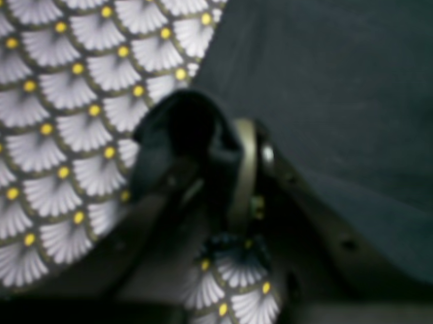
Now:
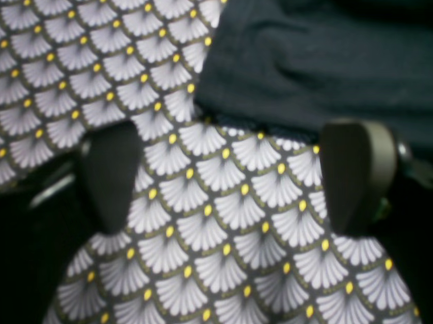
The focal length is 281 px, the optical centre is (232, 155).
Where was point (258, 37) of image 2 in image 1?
[243, 80]
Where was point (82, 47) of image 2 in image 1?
[11, 53]
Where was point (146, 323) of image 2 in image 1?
out of view
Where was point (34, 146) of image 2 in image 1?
out of view
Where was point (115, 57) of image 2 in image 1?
[57, 76]
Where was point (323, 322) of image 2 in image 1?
out of view
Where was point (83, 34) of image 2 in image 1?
[13, 35]
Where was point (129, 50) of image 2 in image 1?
[77, 68]
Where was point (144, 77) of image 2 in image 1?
[93, 109]
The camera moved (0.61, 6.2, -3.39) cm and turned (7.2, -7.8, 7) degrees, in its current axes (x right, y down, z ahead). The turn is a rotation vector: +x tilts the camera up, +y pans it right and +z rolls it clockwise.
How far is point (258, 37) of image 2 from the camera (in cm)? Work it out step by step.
Match in image 1: (243, 80)
Lens distortion: small
Corrected for the turn = (243, 80) rotated by (-7.2, 7.8, -7) degrees = (274, 113)
Shift in y = 113 - 37 = 76 px
Pixels from centre = 113 - 155 = -42 px
Depth = (focal length * move down - pixels from centre * move ahead) / shift = (281 * 6.2 - (-42) * (-3.39)) / 76 = (1742.2 - 142.38) / 76 = 1599.82 / 76 = 21.1 cm
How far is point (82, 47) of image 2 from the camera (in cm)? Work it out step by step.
Match in image 1: (11, 53)
Lens distortion: small
Corrected for the turn = (11, 53) rotated by (-7.2, 7.8, -7) degrees = (65, 120)
Shift in y = 120 - 47 = 73 px
Pixels from centre = 120 - 155 = -35 px
Depth = (focal length * move down - pixels from centre * move ahead) / shift = (281 * 6.2 - (-35) * (-3.39)) / 73 = (1742.2 - 118.65) / 73 = 1623.55 / 73 = 22.2 cm
